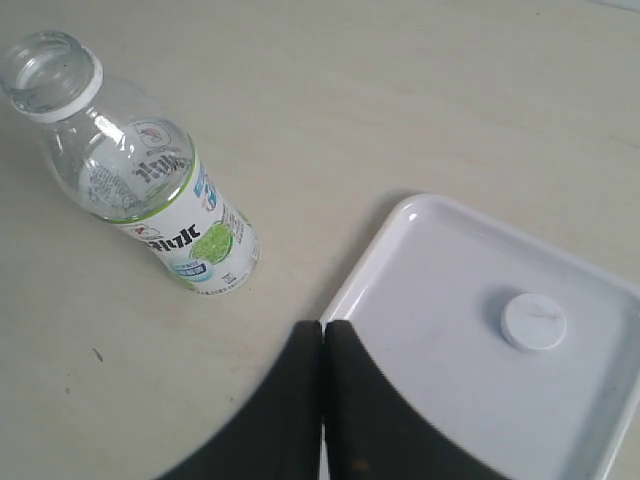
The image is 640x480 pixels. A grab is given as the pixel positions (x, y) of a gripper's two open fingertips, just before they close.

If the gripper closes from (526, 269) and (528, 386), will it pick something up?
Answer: Yes

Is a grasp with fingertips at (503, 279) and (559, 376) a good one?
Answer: Yes

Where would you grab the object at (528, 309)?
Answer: [[493, 297], [571, 356]]

